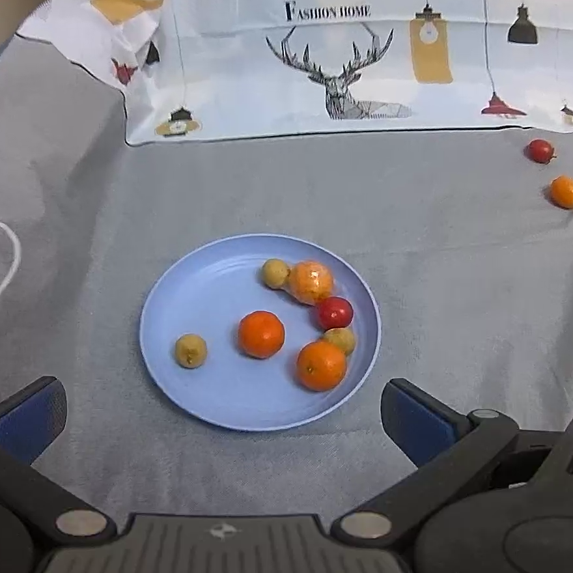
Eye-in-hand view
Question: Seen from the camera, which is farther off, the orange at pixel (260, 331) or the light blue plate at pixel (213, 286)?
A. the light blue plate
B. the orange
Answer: A

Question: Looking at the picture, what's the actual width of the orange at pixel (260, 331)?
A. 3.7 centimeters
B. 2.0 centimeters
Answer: A

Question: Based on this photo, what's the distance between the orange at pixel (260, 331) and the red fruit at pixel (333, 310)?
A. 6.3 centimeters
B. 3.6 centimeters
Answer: A

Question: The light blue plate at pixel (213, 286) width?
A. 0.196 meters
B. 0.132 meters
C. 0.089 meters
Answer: A

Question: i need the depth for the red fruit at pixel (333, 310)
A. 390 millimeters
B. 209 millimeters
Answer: A

